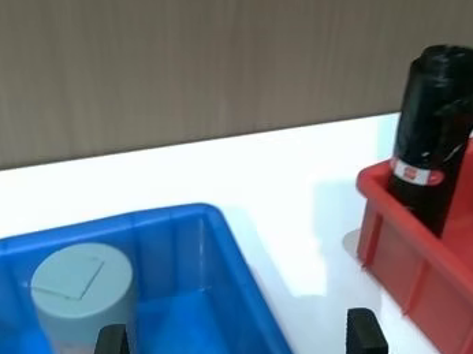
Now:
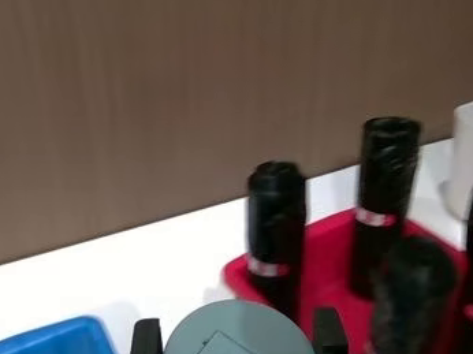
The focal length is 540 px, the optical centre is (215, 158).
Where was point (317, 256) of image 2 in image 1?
[468, 176]
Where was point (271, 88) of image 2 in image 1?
out of view
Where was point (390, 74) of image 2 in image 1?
out of view
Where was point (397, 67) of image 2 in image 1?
out of view
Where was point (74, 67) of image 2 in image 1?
out of view
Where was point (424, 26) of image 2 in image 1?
out of view
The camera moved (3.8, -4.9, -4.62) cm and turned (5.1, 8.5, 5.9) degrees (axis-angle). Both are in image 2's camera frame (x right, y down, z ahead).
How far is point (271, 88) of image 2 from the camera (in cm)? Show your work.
Same point in image 1: out of view, so can't triangulate
Depth ≈ 58.2 cm
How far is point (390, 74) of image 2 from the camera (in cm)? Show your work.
Same point in image 1: out of view, so can't triangulate
Depth ≈ 65.3 cm
